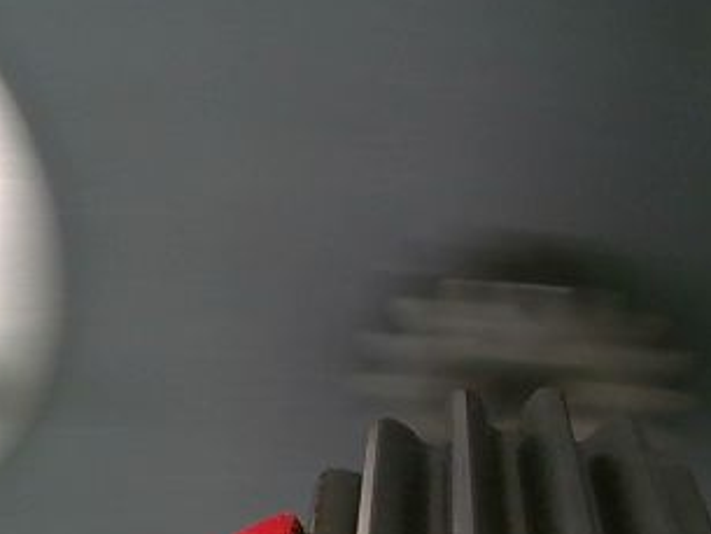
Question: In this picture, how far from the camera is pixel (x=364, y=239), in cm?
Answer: Maybe 16.1 centimeters.

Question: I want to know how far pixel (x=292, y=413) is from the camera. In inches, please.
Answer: The camera is 7.0 inches from pixel (x=292, y=413).

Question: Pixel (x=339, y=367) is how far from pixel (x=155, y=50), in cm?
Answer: Approximately 6.5 centimeters.

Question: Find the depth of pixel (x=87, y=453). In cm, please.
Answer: I'd say 18.3 centimeters.

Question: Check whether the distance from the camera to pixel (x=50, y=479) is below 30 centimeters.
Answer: yes

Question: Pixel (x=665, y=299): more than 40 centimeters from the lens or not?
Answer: no

